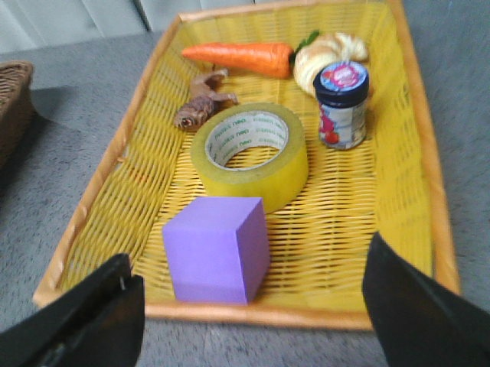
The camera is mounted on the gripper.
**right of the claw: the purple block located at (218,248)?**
no

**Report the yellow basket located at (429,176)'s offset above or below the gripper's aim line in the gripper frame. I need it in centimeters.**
down 2.9 centimeters

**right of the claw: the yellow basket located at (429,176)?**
yes

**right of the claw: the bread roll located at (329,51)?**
yes

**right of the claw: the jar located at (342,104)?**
yes

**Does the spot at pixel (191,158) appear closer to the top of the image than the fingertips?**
yes

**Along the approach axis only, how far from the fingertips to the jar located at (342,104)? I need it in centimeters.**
24.1 centimeters

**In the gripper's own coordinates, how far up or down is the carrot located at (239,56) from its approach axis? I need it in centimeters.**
up 4.5 centimeters

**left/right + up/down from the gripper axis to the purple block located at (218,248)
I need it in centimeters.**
left 2.0 centimeters and down 6.5 centimeters

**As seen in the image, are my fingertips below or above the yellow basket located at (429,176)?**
below

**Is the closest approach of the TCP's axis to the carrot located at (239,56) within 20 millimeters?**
no

